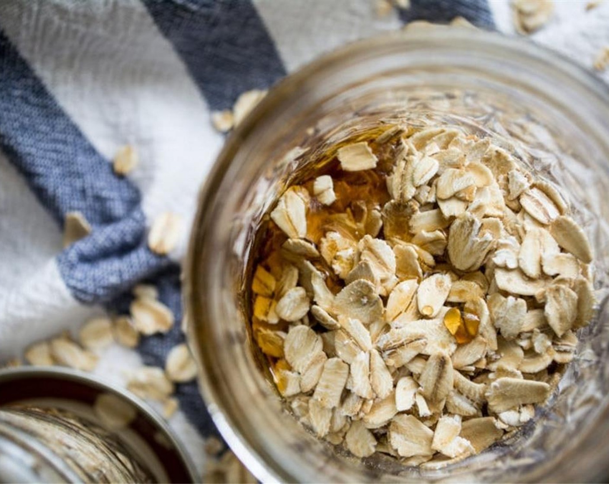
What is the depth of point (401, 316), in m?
0.21
